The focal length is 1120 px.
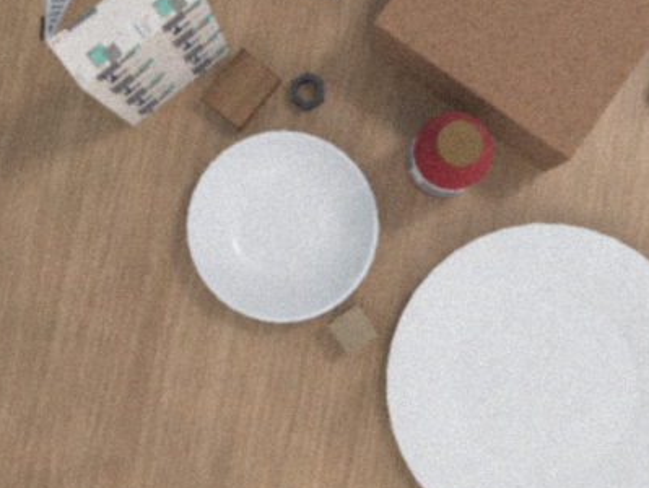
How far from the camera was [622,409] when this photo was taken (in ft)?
2.837

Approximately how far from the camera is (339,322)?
844mm

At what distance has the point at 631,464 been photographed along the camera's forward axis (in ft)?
2.815

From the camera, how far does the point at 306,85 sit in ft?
2.878

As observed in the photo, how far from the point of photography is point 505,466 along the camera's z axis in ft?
2.836

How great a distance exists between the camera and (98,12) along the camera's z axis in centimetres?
69.7
